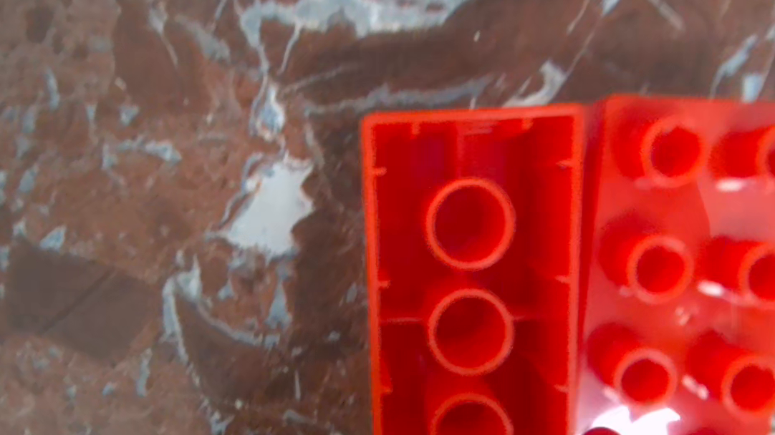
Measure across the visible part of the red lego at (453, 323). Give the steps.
Real size ≈ 3.1 cm
Edges: (369, 323), (576, 323)
Apparent size = 576 - 369 = 207 px
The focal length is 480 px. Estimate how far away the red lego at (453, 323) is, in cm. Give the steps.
Depth = focal length * real size / apparent size = 480 * 3.1 / 207 = 7.2 cm
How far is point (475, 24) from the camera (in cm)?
9.0
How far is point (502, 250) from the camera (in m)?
0.073
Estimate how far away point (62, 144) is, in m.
0.099
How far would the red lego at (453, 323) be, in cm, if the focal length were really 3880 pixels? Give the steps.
Depth = focal length * real size / apparent size = 3880 * 3.1 / 207 = 58.1 cm
